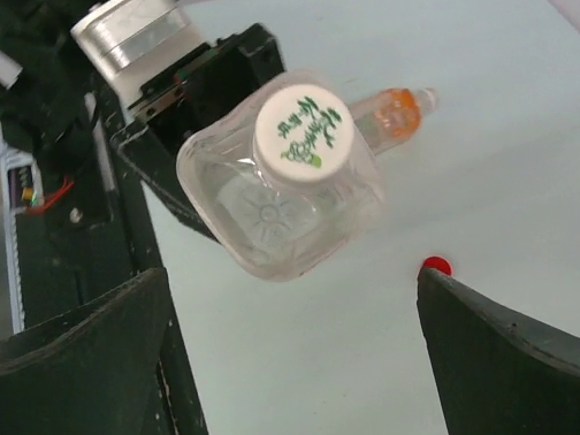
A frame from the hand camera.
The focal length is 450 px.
**Suppose a hand presses on the camera-view right side of the orange-liquid bottle near x=388, y=117 and shoves it sideways; will the orange-liquid bottle near x=388, y=117 go away from the gripper or toward the gripper?**
toward the gripper

**A stop to keep the orange-liquid bottle near x=388, y=117 from being dragged toward the gripper should go on which side of the orange-liquid bottle near x=388, y=117, left or right, in the camera's view?**
left

**Using a depth slice that isolates whichever of the orange-liquid bottle near x=388, y=117 and the white cap near x=304, y=129 is nearer, would the slice exclude the white cap near x=304, y=129?**
no

